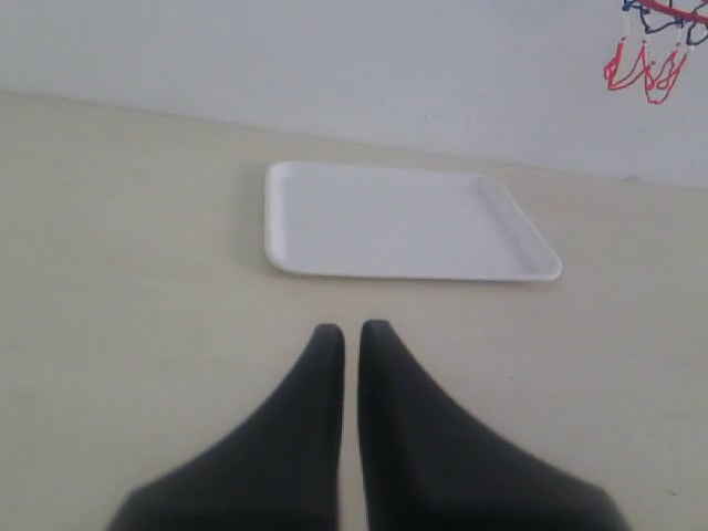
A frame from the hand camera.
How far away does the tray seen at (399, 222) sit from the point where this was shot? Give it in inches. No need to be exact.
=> 21 inches
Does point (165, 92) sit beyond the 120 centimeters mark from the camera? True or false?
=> False
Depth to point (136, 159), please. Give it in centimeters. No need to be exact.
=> 56 centimeters
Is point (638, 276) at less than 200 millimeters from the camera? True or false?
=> False
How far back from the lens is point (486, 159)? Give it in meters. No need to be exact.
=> 0.68 meters
